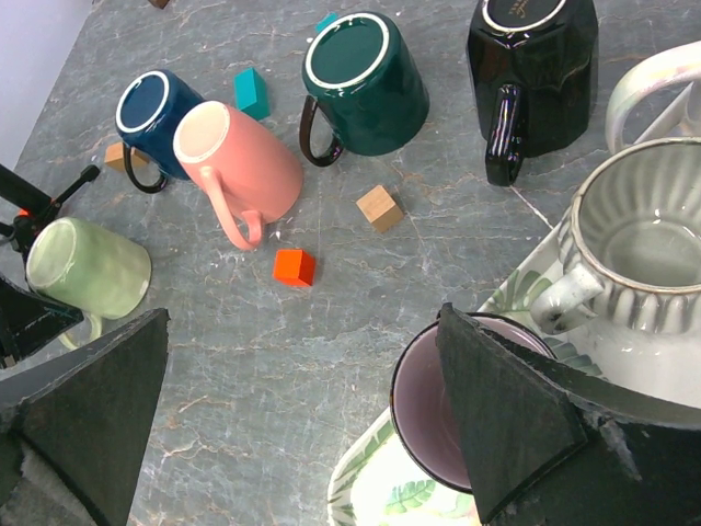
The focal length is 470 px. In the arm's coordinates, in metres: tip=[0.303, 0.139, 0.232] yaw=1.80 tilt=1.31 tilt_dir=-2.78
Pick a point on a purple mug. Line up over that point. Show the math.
Purple mug: at (418, 406)
Going straight down, the gripper lands at: (414, 378)
Error right in the image ≈ -0.001 m
Error up in the image ≈ -0.014 m
Image right, in the arm's axes = (cos(yaw), sin(yaw)) = (cos(1.80), sin(1.80)) = (-0.227, 0.974)
Image up, in the arm's axes = (-sin(yaw), cos(yaw)) = (-0.974, -0.227)
Move = error right × image right + error up × image up = -0.001 × (-0.227, 0.974) + (-0.014) × (-0.974, -0.227) = (0.014, 0.002) m
New position = tip + move = (0.303, 0.139) + (0.014, 0.002) = (0.317, 0.141) m
Distance to move = √(0.014² + 0.002²) = 0.014 m
Lined up to begin with (within 0.02 m)? 0.014 < 0.02, so yes
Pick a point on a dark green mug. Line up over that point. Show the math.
Dark green mug: at (365, 82)
Going straight down, the gripper lands at: (414, 378)
Error right in the image ≈ -0.017 m
Error up in the image ≈ 0.214 m
Image right, in the arm's axes = (cos(yaw), sin(yaw)) = (cos(1.80), sin(1.80)) = (-0.227, 0.974)
Image up, in the arm's axes = (-sin(yaw), cos(yaw)) = (-0.974, -0.227)
Move = error right × image right + error up × image up = -0.017 × (-0.227, 0.974) + 0.214 × (-0.974, -0.227) = (-0.205, -0.065) m
New position = tip + move = (0.303, 0.139) + (-0.205, -0.065) = (0.098, 0.074) m
Distance to move = √((-0.205)² + (-0.065)²) = 0.215 m
Lined up to begin with (within 0.02 m)? 0.215 ≥ 0.02, so no
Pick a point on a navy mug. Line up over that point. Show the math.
Navy mug: at (156, 121)
Going straight down, the gripper lands at: (414, 378)
Error right in the image ≈ -0.224 m
Error up in the image ≈ 0.255 m
Image right, in the arm's axes = (cos(yaw), sin(yaw)) = (cos(1.80), sin(1.80)) = (-0.227, 0.974)
Image up, in the arm's axes = (-sin(yaw), cos(yaw)) = (-0.974, -0.227)
Move = error right × image right + error up × image up = -0.224 × (-0.227, 0.974) + 0.255 × (-0.974, -0.227) = (-0.198, -0.276) m
New position = tip + move = (0.303, 0.139) + (-0.198, -0.276) = (0.105, -0.137) m
Distance to move = √((-0.198)² + (-0.276)²) = 0.340 m
Lined up to begin with (within 0.02 m)? 0.340 ≥ 0.02, so no
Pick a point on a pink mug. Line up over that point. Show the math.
Pink mug: at (240, 164)
Going straight down, the gripper lands at: (414, 378)
Error right in the image ≈ -0.128 m
Error up in the image ≈ 0.180 m
Image right, in the arm's axes = (cos(yaw), sin(yaw)) = (cos(1.80), sin(1.80)) = (-0.227, 0.974)
Image up, in the arm's axes = (-sin(yaw), cos(yaw)) = (-0.974, -0.227)
Move = error right × image right + error up × image up = -0.128 × (-0.227, 0.974) + 0.180 × (-0.974, -0.227) = (-0.146, -0.166) m
New position = tip + move = (0.303, 0.139) + (-0.146, -0.166) = (0.157, -0.027) m
Distance to move = √((-0.146)² + (-0.166)²) = 0.221 m
Lined up to begin with (within 0.02 m)? 0.221 ≥ 0.02, so no
